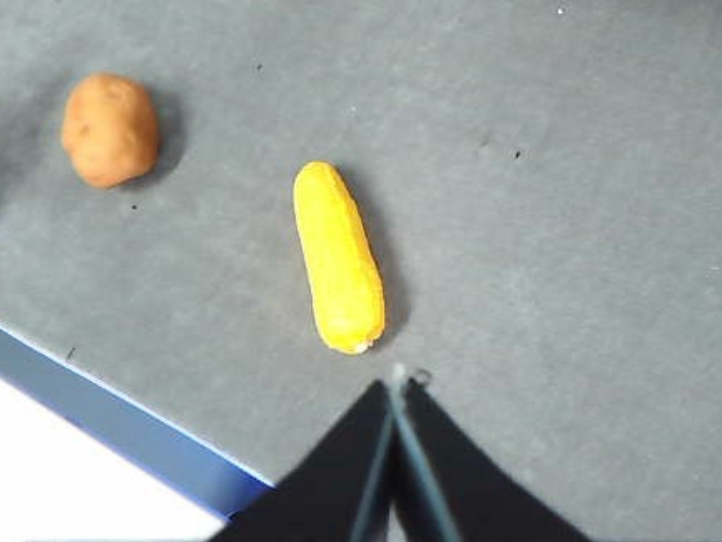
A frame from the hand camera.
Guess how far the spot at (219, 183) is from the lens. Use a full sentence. In this image, the depth of the spot at (219, 183) is roughly 0.552 metres.
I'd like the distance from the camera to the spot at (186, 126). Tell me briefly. The depth at the spot at (186, 126) is 0.580 metres.
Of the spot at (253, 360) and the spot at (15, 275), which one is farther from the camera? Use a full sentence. Comparing how far the spot at (15, 275) and the spot at (253, 360) are from the camera, the farther is the spot at (15, 275).
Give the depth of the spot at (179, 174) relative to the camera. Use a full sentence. The camera sees the spot at (179, 174) at a depth of 0.564 metres.
